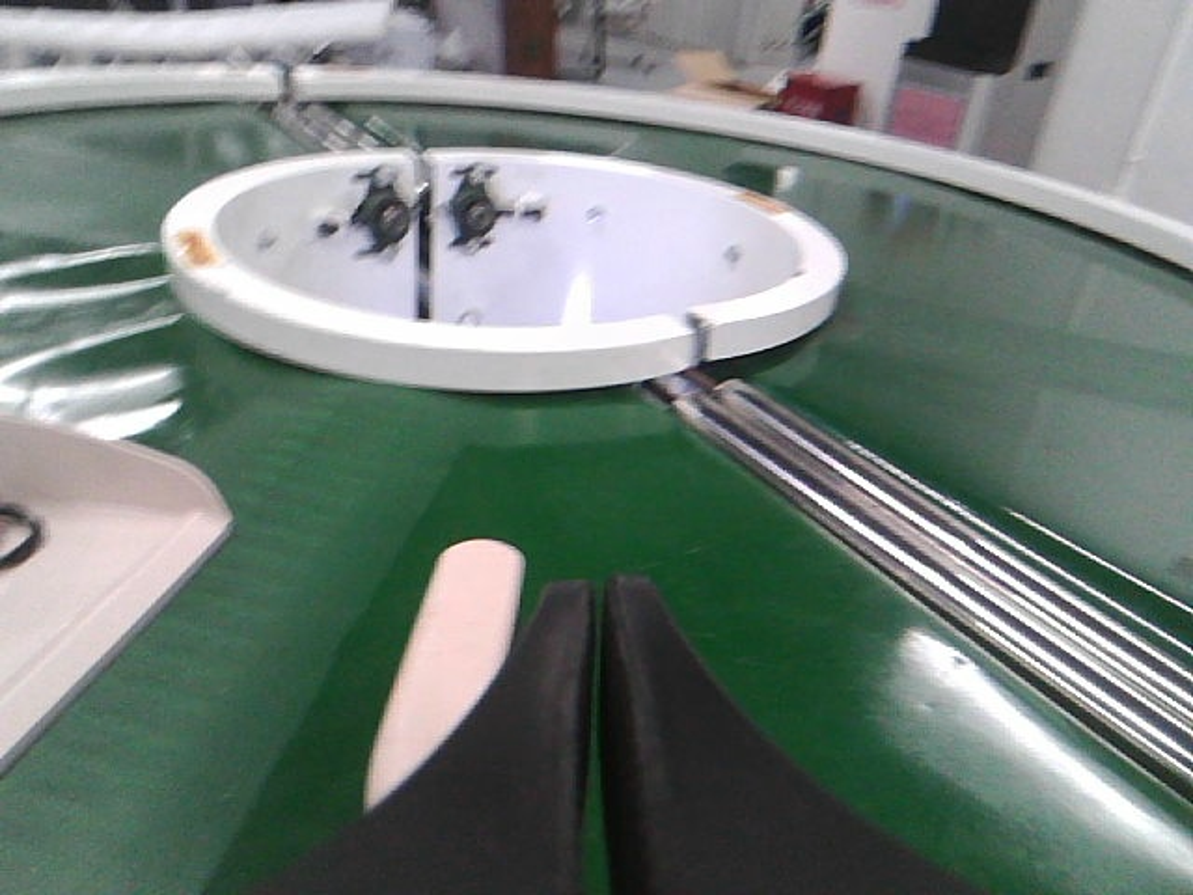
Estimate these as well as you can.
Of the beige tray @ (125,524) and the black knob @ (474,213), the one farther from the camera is the black knob.
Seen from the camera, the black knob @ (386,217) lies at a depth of 1.07 m.
